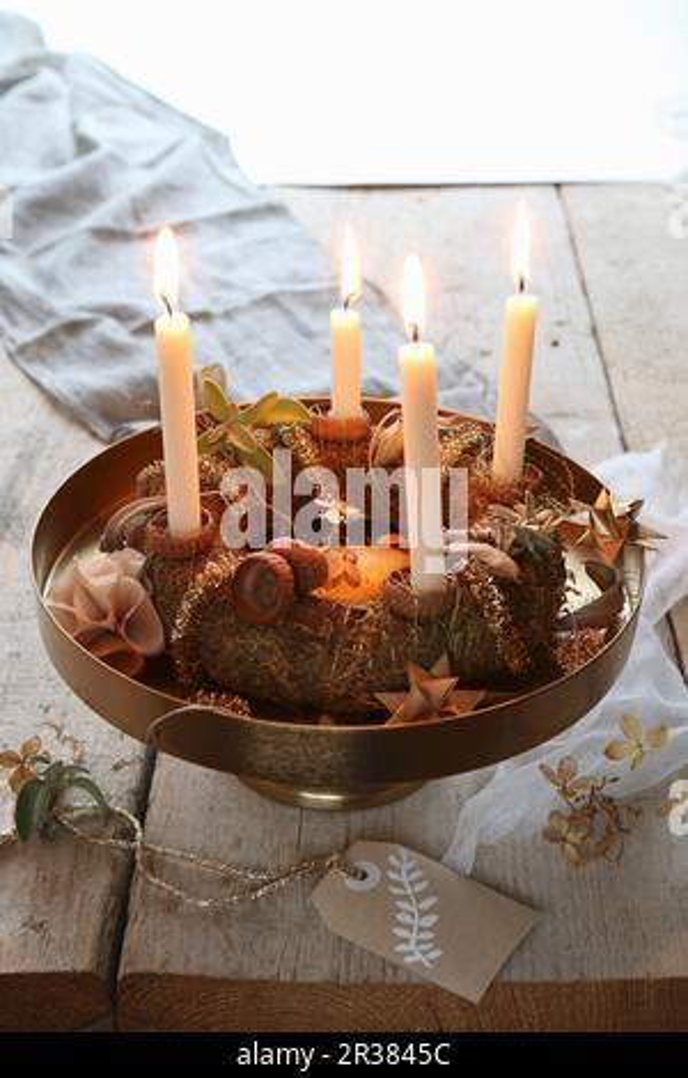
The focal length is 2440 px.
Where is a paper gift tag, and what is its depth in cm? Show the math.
Position in the image: (423, 916)
Endpoints: (324, 879), (512, 950)
Apparent size = √((512 - 324)² + (950 - 879)²) = 201 px
Real size ≈ 10.2 cm
Depth = focal length × real size / apparent size = 2440 × 10.2 / 201 = 123.8 cm
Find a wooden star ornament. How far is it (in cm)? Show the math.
Position in the image: (430, 696)
Endpoints: (381, 702), (482, 691)
Apparent size = √((482 - 381)² + (702 - 691)²) = 102 px
Real size ≈ 4.9 cm
Depth = focal length × real size / apparent size = 2440 × 4.9 / 102 = 117.2 cm
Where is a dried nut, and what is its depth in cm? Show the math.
Position in the image: (262, 588)
Endpoints: (258, 625), (267, 551)
Apparent size = √((267 - 258)² + (625 - 551)²) = 75 px
Real size ≈ 3.6 cm
Depth = focal length × real size / apparent size = 2440 × 3.6 / 75 = 117.1 cm
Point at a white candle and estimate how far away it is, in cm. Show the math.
Position in the image: (420, 441)
Endpoints: (411, 255), (427, 590)
Apparent size = √((427 - 411)² + (590 - 255)²) = 335 px
Real size ≈ 16.0 cm
Depth = focal length × real size / apparent size = 2440 × 16.0 / 335 = 116.5 cm
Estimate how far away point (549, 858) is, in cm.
127.6
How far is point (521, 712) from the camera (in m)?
1.161
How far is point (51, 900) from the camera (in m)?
1.245
